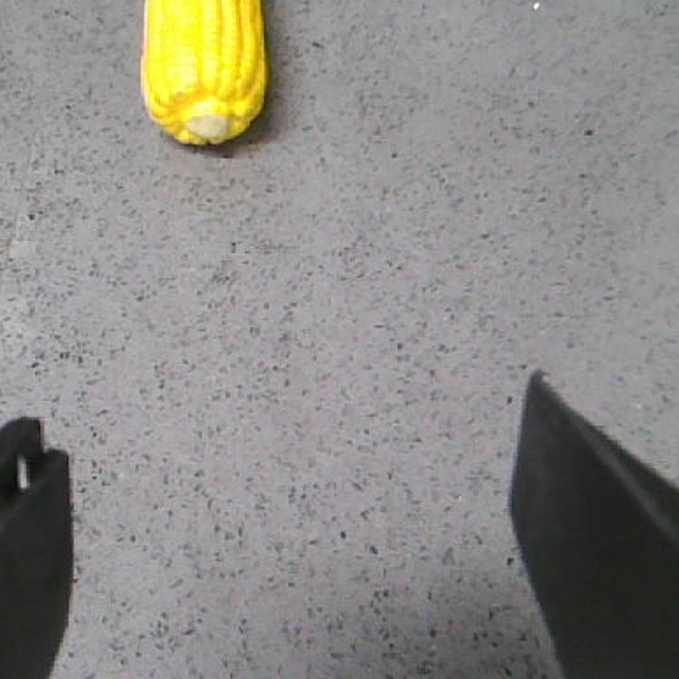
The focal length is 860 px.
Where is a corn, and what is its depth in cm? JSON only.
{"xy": [206, 53], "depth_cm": 34.4}
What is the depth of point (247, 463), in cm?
29.2
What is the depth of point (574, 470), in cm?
9.5
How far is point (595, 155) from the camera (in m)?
0.364
